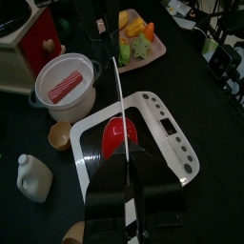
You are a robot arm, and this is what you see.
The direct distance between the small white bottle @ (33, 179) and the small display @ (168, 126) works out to 20 cm.
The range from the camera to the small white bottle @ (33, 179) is 19 cm.
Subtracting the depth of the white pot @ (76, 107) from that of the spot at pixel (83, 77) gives 4 cm.
